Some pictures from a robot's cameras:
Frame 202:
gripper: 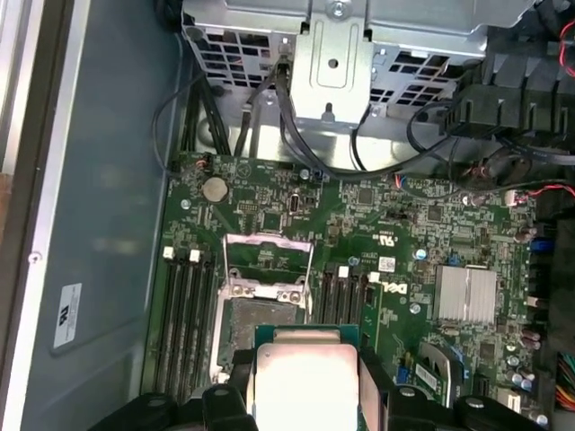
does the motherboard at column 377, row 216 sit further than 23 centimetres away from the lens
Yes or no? yes
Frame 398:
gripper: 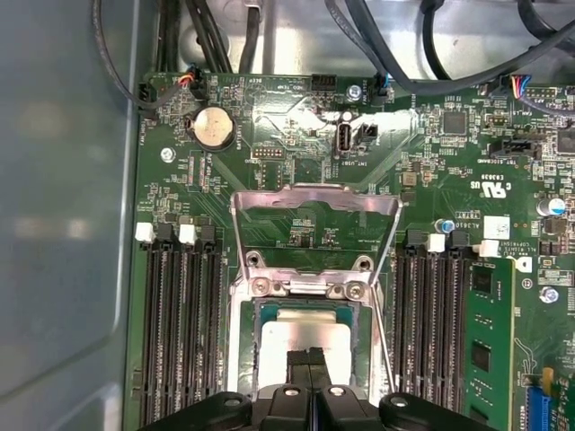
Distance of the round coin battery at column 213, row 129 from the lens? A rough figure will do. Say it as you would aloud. eighteen centimetres
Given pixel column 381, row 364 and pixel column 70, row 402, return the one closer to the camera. pixel column 70, row 402
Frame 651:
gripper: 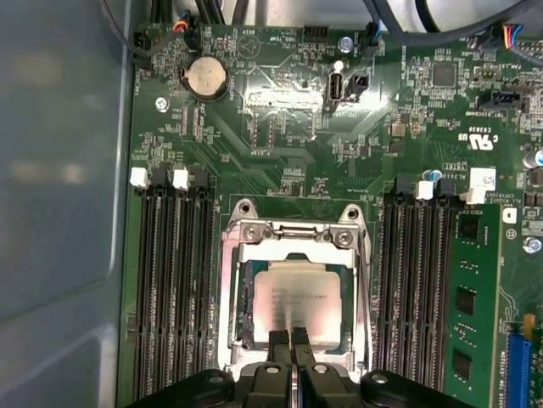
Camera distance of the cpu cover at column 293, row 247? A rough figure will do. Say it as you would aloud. seventeen centimetres
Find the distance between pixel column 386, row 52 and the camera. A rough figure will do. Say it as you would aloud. seventeen centimetres
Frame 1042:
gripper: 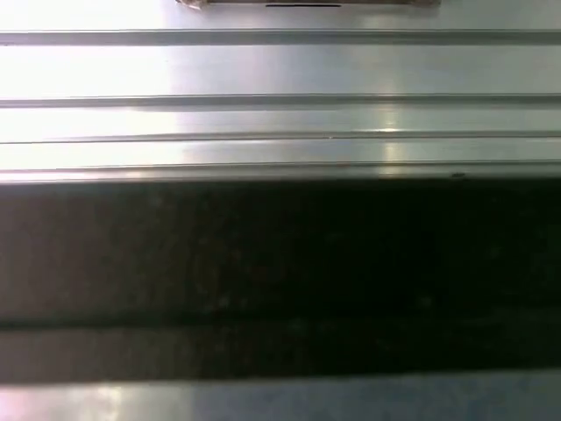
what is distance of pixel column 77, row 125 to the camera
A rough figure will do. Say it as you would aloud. twenty centimetres
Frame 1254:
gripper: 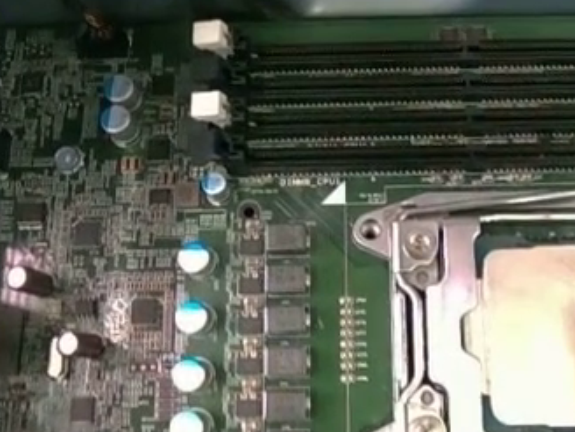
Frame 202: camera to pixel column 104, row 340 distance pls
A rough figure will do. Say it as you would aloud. twenty-two centimetres
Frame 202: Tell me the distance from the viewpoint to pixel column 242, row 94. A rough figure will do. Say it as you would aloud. thirty-two centimetres
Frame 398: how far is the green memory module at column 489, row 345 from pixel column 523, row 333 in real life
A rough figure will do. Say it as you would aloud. four centimetres
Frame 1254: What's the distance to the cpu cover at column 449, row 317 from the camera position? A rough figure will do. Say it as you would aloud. seventeen centimetres
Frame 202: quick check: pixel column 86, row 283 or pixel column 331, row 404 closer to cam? pixel column 331, row 404
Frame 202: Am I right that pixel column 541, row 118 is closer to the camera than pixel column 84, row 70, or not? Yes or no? no
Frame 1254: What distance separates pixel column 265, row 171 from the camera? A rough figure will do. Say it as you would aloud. nineteen centimetres
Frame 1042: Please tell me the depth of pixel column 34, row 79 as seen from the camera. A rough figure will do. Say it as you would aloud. twenty centimetres
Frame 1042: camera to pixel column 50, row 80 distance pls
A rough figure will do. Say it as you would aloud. twenty centimetres
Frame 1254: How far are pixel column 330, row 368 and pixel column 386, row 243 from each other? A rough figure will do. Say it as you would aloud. three centimetres
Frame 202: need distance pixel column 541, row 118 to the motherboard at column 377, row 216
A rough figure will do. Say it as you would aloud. thirteen centimetres
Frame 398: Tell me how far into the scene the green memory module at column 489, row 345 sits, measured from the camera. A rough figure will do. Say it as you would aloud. fifteen centimetres
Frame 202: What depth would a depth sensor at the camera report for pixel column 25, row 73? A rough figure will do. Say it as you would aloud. thirty-two centimetres
